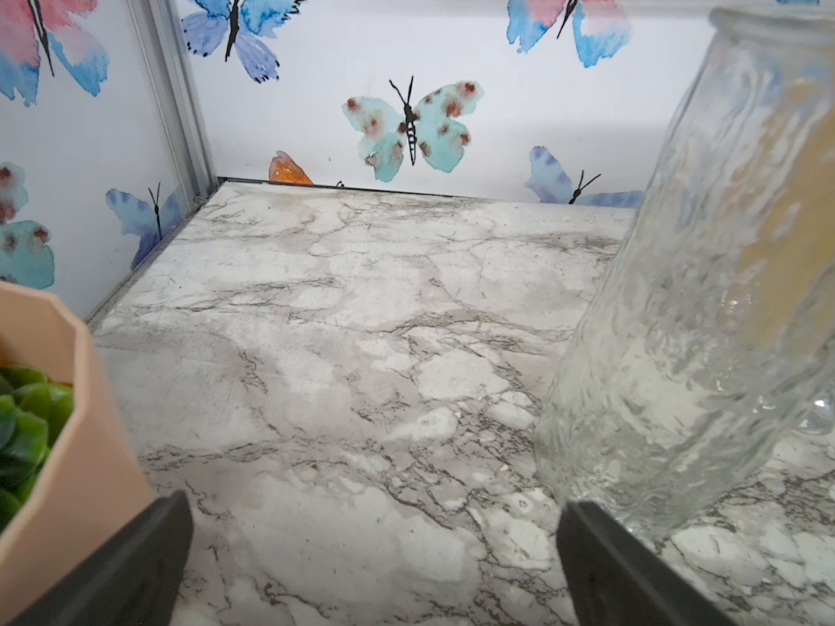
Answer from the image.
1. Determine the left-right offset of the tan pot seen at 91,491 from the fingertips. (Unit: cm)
left: 7.0 centimetres
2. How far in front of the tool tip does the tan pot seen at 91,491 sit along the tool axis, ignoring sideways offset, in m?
0.005 metres
